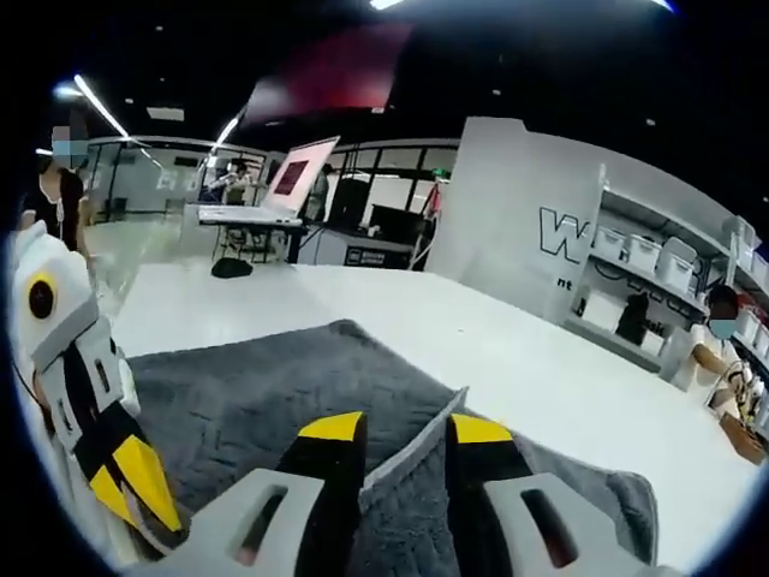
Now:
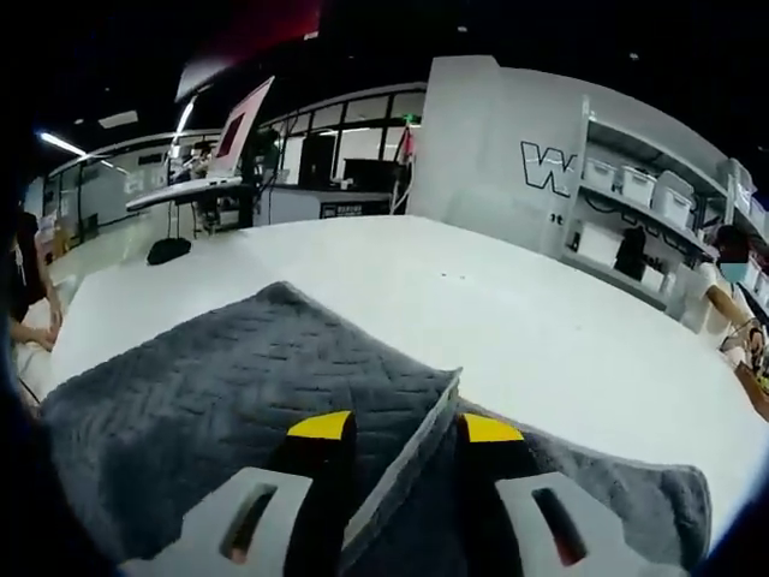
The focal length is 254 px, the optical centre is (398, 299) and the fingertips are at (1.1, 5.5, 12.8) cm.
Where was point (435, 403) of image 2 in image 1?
[442, 409]
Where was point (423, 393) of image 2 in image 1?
[434, 406]
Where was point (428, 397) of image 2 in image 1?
[437, 408]
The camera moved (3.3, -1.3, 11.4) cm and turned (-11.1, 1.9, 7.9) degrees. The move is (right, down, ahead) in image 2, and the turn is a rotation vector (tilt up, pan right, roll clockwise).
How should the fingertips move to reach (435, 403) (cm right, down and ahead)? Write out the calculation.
In image 1: (442, 409)
Lens distortion: small
Corrected for the turn = (442, 409) rotated by (11.1, -1.9, -7.9) degrees = (442, 348)
Parallax in y = 348 − 403 = -55 px
Pixels from centre = 348 − 299 = 49 px
Depth = (focal length × move down − pixels from centre × move ahead) ÷ parallax = (254 × (-1.3) − 49 × 11.4) ÷ (-55) = (-330.2 − 558.6) ÷ (-55) = -888.8 ÷ (-55) = 16.2 cm
Right of the camera ≈ 2.5 cm
Down from the camera ≈ 7.0 cm
Offset = (right, down, depth) − fingertips = (2.5, 7.0, 16.2) − (1.1, 5.5, 12.8) = (1.4, 1.5, 3.4) cm
Would closing now pinch that exact spot? no
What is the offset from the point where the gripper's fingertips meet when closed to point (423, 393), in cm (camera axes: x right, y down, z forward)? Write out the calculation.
In image 1: (434, 406)
Lens distortion: too large to triangulate
Depth ≈ 15.9 cm
Right of the camera ≈ 1.6 cm
Down from the camera ≈ 6.2 cm
Offset = (right, down, depth) − fingertips = (1.6, 6.2, 15.9) − (1.1, 5.5, 12.8) = (0.5, 0.7, 3.1) cm
Would closing now pinch that exact spot? no
